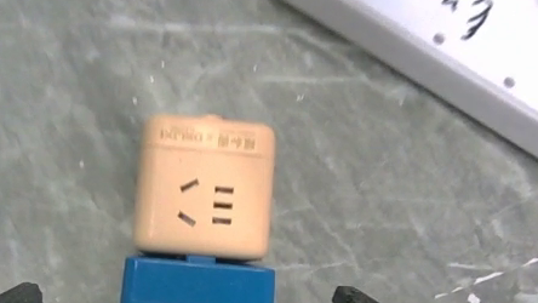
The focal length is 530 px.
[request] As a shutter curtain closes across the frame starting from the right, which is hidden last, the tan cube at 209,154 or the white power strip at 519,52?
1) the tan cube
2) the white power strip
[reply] 1
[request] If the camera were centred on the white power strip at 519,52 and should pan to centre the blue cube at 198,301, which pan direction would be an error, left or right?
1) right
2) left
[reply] 1
